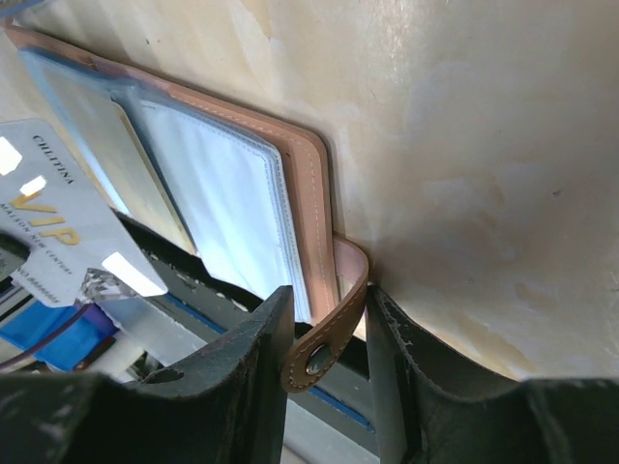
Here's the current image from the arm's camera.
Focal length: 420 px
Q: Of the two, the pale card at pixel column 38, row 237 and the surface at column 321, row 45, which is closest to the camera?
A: The surface at column 321, row 45 is in front.
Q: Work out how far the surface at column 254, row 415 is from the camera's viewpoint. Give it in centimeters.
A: 7.8 centimeters.
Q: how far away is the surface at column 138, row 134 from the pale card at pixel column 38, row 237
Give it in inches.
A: Approximately 2.0 inches.
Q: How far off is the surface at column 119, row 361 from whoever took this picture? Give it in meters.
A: Maybe 0.962 meters.
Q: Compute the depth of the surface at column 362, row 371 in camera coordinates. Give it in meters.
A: About 0.213 meters from the camera.
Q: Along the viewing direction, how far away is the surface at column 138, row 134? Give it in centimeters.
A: Its depth is about 15.9 centimeters.
